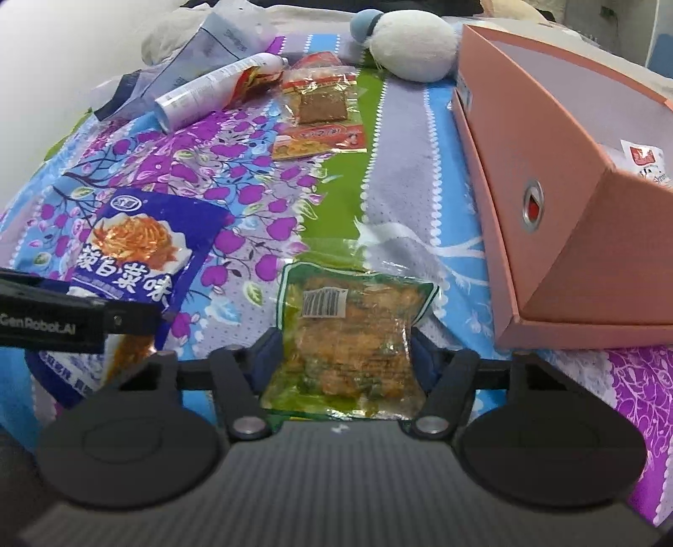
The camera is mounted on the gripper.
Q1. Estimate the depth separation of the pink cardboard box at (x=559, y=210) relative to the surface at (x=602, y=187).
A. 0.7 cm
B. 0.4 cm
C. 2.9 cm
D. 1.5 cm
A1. C. 2.9 cm

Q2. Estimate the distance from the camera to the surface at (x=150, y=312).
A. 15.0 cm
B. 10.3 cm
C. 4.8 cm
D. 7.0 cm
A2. A. 15.0 cm

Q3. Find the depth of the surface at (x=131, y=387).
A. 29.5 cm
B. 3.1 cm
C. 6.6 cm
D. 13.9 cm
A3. C. 6.6 cm

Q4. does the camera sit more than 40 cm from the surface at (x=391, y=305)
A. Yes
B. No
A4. B. No

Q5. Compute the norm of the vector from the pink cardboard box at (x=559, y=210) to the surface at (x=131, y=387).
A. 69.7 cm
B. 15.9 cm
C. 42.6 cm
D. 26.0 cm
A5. B. 15.9 cm

